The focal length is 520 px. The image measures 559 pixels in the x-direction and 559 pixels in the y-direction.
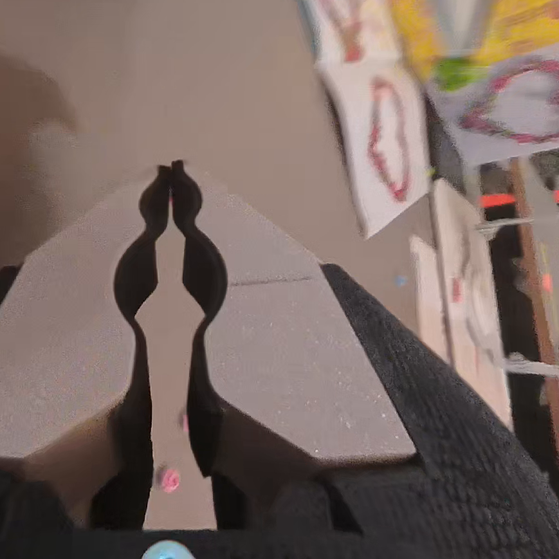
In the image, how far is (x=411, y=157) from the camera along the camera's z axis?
47.0 centimetres

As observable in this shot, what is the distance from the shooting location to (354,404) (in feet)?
0.254

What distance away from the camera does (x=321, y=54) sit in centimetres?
34.4

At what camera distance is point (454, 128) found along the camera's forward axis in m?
0.595

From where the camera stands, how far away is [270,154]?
11.11 inches

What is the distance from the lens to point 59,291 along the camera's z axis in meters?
0.085

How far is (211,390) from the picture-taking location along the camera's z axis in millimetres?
75
